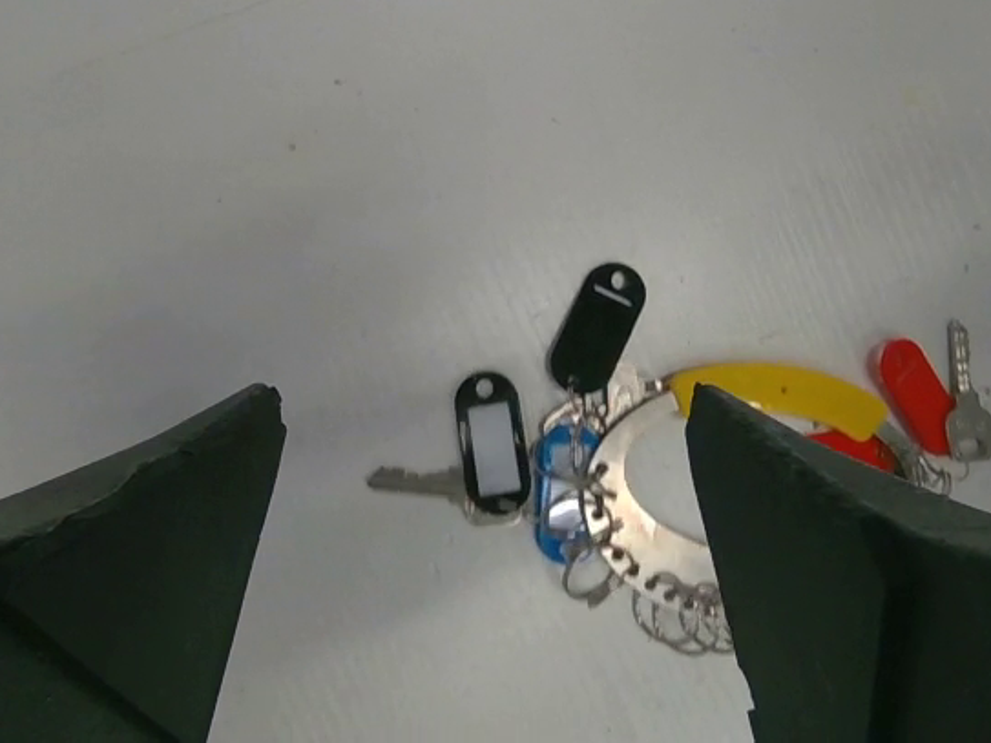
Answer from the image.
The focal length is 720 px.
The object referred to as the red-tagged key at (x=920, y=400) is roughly 45 mm long.
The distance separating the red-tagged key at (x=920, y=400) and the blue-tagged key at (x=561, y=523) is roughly 142 mm.
